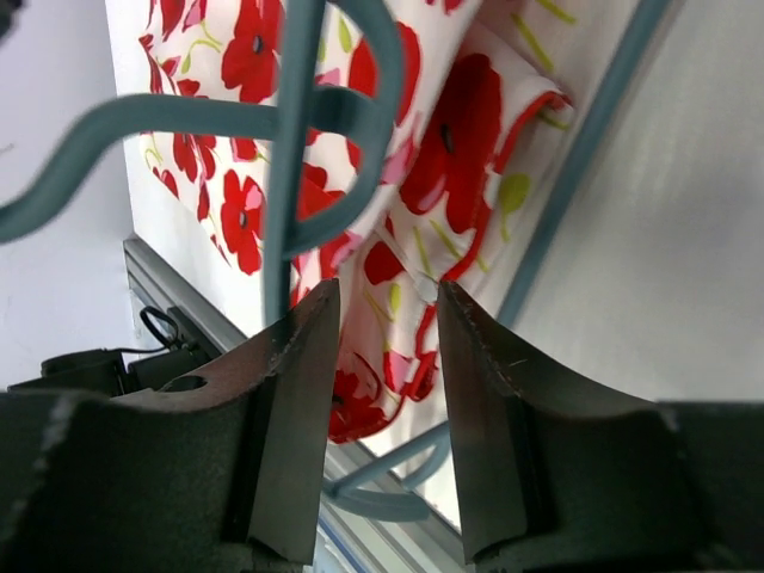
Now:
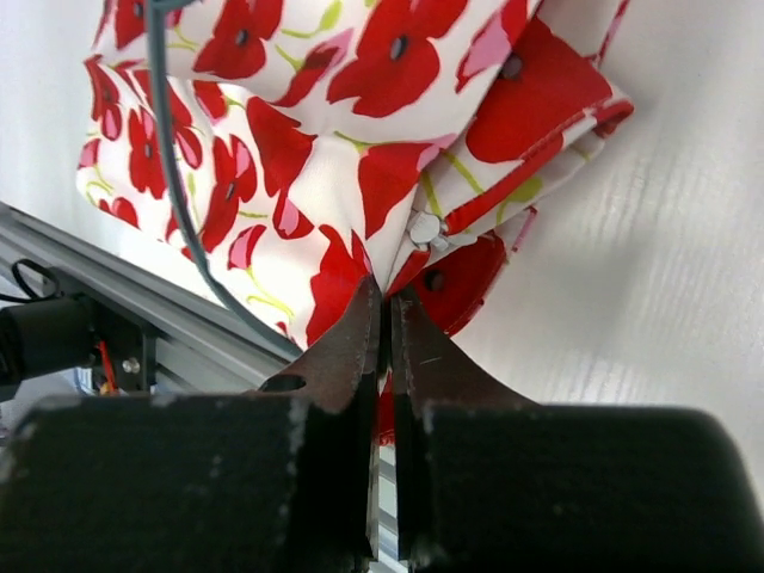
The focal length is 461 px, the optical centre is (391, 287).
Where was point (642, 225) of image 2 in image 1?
out of view
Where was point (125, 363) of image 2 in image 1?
hidden
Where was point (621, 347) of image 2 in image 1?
out of view
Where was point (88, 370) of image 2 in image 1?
hidden
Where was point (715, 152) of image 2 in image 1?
out of view
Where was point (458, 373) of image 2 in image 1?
on the gripper
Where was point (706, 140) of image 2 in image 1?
out of view
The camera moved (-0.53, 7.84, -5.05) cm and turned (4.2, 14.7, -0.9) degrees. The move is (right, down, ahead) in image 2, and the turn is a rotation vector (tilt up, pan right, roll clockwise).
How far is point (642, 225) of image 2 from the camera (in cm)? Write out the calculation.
Same point in image 1: out of view, so can't triangulate
Depth by eye ≈ 16.3 cm
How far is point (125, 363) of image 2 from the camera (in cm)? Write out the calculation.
Same point in image 1: hidden, so can't triangulate
Depth by eye ≈ 38.4 cm
